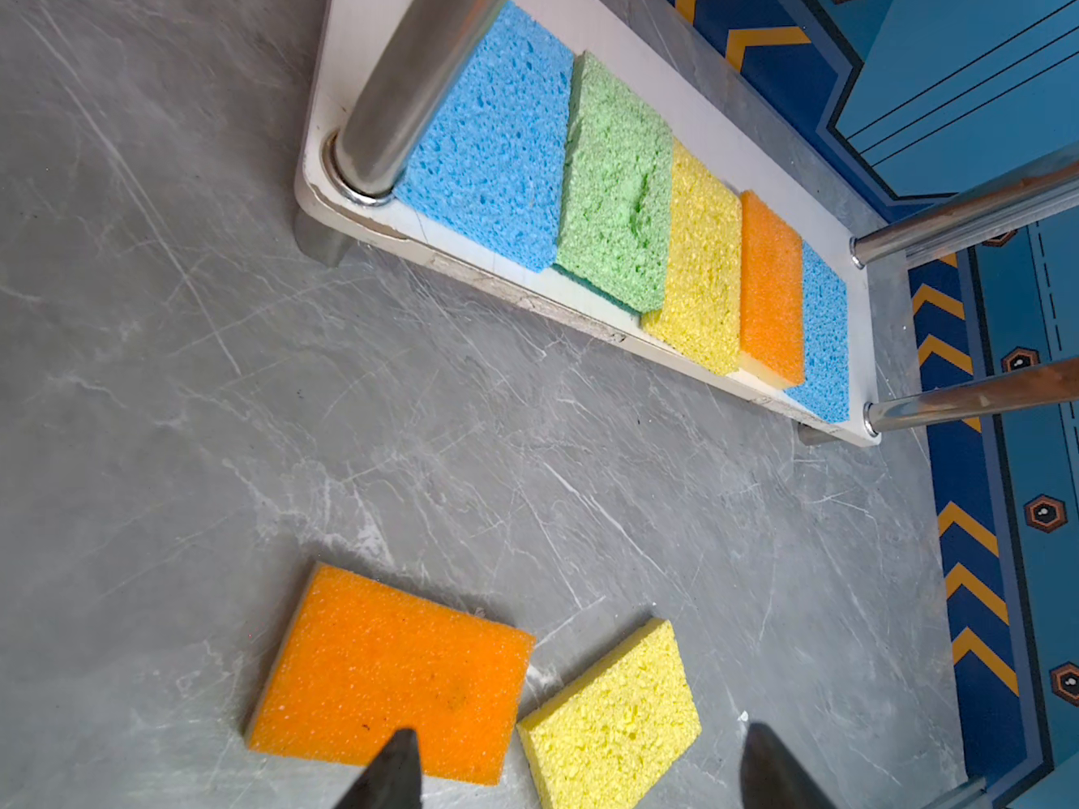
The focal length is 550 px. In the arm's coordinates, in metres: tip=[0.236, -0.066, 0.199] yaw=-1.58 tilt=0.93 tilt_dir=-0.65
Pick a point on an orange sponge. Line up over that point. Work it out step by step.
Orange sponge: pixel (391, 675)
Spot straight below the gripper: (313, 662)
Offset right in the picture ≈ 0.032 m
Offset up in the picture ≈ -0.008 m
Picture right, in the arm's axes = (cos(yaw), sin(yaw)) = (cos(-1.58), sin(-1.58)) = (-0.009, -1.000)
Picture up, in the arm's axes = (-sin(yaw), cos(yaw)) = (1.000, -0.009)
Move = offset right × picture right + offset up × picture up = 0.032 × (-0.009, -1.000) + (-0.008) × (1.000, -0.009) = (-0.008, -0.032) m
Target = tip + move = (0.236, -0.066) + (-0.008, -0.032) = (0.228, -0.098) m
Length of the move = √((-0.008)² + (-0.032)²) = 0.033 m
Lined up already (within 0.02 m)? 0.033 ≥ 0.02, so no
